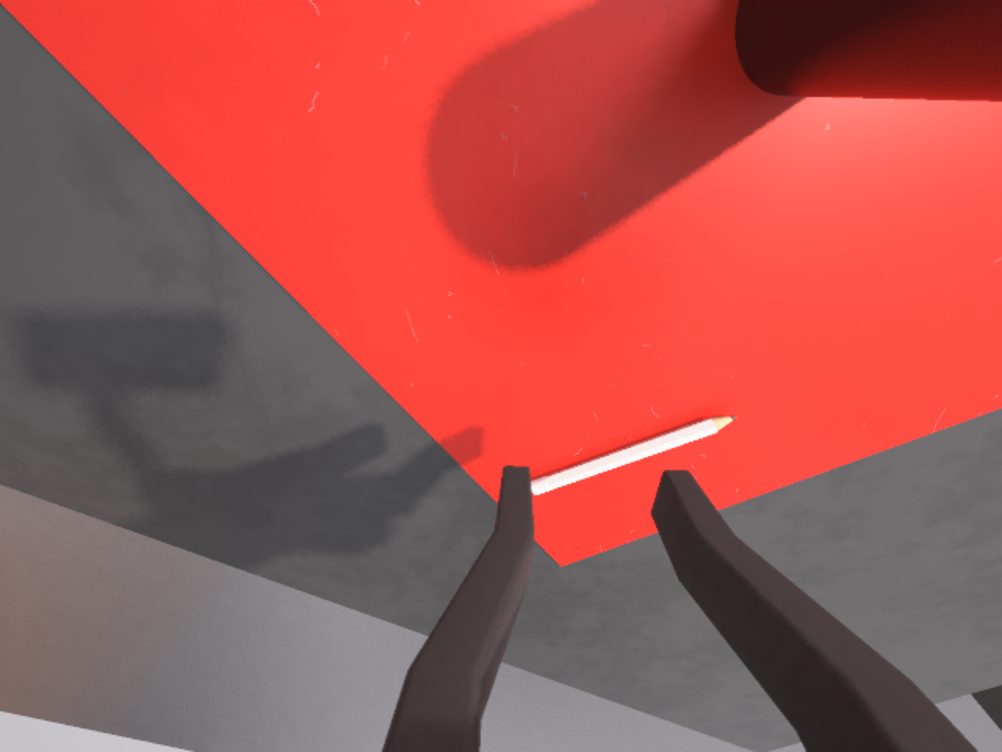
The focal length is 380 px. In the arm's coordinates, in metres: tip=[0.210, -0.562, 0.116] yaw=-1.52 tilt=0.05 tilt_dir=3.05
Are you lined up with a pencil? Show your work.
Pencil: pixel (630, 453)
Spot straight below the gripper: (563, 369)
Offset right in the picture ≈ 0.041 m
Offset up in the picture ≈ -0.048 m
Picture right, in the arm's axes = (cos(yaw), sin(yaw)) = (cos(-1.52), sin(-1.52)) = (0.051, -0.999)
Picture up, in the arm's axes = (-sin(yaw), cos(yaw)) = (0.999, 0.051)
Move = offset right × picture right + offset up × picture up = 0.041 × (0.051, -0.999) + (-0.048) × (0.999, 0.051) = (-0.046, -0.043) m
New position = tip + move = (0.210, -0.562) + (-0.046, -0.043) = (0.164, -0.605) m
Distance to move = √((-0.046)² + (-0.043)²) = 0.063 m
Lined up (within 0.02 m)? 0.063 ≥ 0.02, so no
